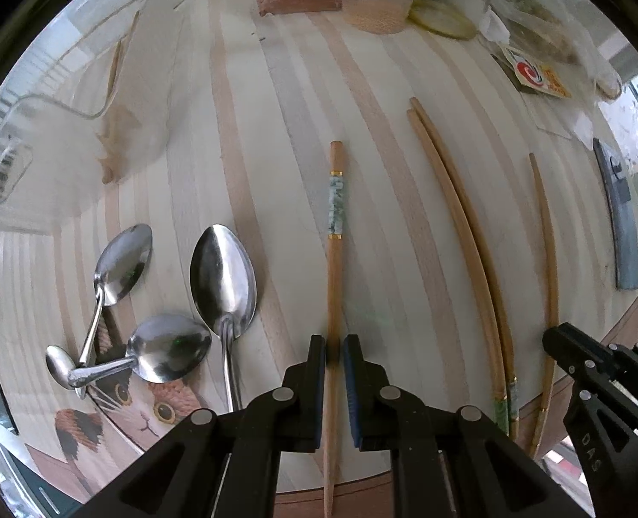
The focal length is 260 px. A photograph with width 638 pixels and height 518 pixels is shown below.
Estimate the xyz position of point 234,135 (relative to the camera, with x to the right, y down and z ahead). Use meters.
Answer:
(-0.049, -0.072, 0.135)

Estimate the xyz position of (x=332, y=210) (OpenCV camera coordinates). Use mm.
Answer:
(7, -24, 128)

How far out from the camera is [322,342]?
112 mm

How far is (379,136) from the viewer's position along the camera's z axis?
133mm

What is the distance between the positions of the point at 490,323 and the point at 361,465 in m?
0.11

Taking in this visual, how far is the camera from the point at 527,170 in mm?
130

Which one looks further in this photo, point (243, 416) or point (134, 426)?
point (134, 426)

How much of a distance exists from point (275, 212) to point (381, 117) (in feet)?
0.27

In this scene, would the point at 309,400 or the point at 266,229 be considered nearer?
the point at 309,400

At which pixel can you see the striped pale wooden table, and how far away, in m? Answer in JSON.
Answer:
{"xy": [251, 125], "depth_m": 0.136}

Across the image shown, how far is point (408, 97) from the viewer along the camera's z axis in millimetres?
135

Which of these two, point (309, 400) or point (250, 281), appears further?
point (250, 281)

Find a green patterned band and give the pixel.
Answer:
(336, 206)

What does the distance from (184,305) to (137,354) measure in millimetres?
41

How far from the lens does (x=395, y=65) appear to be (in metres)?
0.14

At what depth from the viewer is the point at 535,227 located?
12.6cm

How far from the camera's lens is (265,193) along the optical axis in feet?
0.43

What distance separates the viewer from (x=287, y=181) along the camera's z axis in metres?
0.13

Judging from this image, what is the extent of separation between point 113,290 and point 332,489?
0.18 meters
